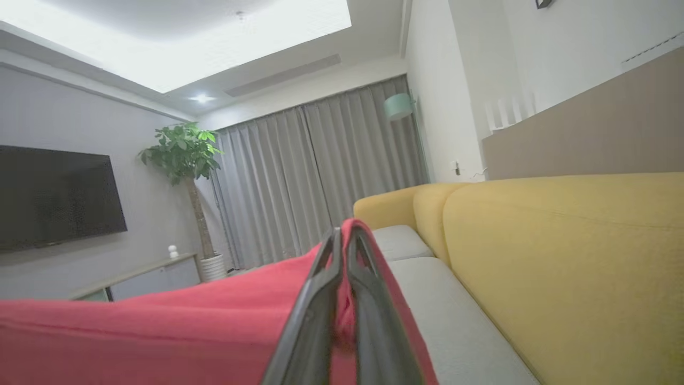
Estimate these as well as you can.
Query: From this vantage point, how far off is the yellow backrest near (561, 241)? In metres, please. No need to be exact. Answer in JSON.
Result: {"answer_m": 0.43}
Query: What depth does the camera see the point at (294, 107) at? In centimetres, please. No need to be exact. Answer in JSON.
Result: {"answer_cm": 356}
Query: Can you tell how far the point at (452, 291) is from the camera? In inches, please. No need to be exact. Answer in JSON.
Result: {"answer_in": 35}
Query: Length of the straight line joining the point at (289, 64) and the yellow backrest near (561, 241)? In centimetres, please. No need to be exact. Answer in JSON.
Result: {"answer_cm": 336}
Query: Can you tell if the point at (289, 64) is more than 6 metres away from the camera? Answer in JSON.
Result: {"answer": false}
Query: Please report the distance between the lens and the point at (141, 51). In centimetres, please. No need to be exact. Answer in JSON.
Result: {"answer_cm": 241}
